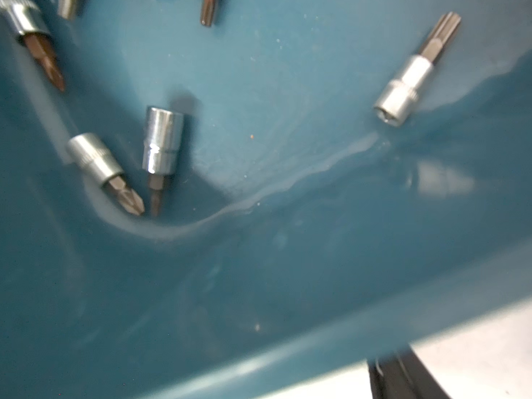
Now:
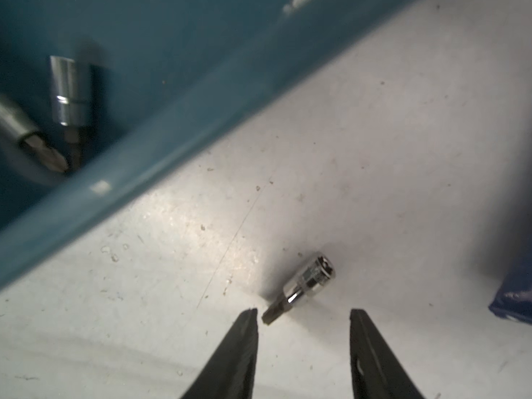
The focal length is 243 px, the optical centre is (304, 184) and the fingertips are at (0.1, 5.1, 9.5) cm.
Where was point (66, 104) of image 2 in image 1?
[157, 153]
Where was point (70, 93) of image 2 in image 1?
[163, 143]
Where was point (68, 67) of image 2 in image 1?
[165, 118]
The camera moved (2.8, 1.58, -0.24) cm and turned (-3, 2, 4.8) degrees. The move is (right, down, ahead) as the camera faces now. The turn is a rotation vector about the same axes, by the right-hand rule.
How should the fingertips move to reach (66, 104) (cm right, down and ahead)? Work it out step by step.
Match in image 1: (157, 153)
Lens distortion: small
Without the rotation = (157, 153) rotated by (3, -2, -4.8) degrees = (141, 152)
Shift in x = 141 - 66 = 75 px
Pixels from centre = 141 - 304 = -163 px
Depth = (focal length * move right - pixels from centre * move ahead) / shift = (243 * 2.8 - (-163) * (-0.24)) / 75 = (680.4 - 39.12) / 75 = 641.28 / 75 = 8.6 cm
Right of the camera ~ -8.4 cm
Down from the camera ~ -2.6 cm
Offset = (right, down, depth) - fingertips = (-8.4, -2.6, 8.6) - (0.1, 5.1, 9.5) = (-8.5, -7.7, -0.9) cm
Between the fingers? no
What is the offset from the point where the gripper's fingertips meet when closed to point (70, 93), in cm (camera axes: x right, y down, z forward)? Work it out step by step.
Match in image 1: (163, 143)
Lens distortion: small
Without the rotation = (163, 143) rotated by (3, -2, -4.8) degrees = (146, 141)
Shift in x = 146 - 70 = 76 px
Pixels from centre = 146 - 304 = -158 px
Depth = (focal length * move right - pixels from centre * move ahead) / shift = (243 * 2.8 - (-158) * (-0.24)) / 76 = (680.4 - 37.92) / 76 = 642.48 / 76 = 8.5 cm
Right of the camera ~ -8.2 cm
Down from the camera ~ -3.0 cm
Offset = (right, down, depth) - fingertips = (-8.2, -3.0, 8.5) - (0.1, 5.1, 9.5) = (-8.3, -8.1, -1.0) cm
Between the fingers? no
